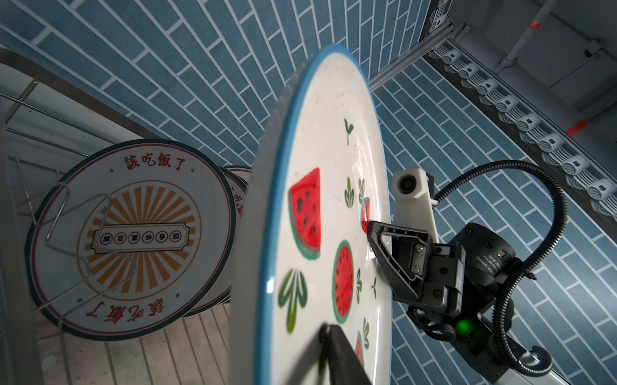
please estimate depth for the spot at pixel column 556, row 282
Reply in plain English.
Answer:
Along the camera's viewing axis, the spot at pixel column 556, row 282 is 0.576 m out.
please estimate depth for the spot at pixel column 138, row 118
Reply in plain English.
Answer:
Along the camera's viewing axis, the spot at pixel column 138, row 118 is 0.492 m out.
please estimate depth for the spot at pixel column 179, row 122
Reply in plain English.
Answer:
Along the camera's viewing axis, the spot at pixel column 179, row 122 is 0.552 m out.
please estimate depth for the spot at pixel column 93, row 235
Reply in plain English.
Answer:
Along the camera's viewing axis, the spot at pixel column 93, row 235 is 0.210 m out.
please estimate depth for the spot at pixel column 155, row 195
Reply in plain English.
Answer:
Along the camera's viewing axis, the spot at pixel column 155, row 195 is 0.228 m out.
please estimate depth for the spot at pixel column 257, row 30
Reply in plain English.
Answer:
Along the camera's viewing axis, the spot at pixel column 257, row 30 is 0.470 m out.
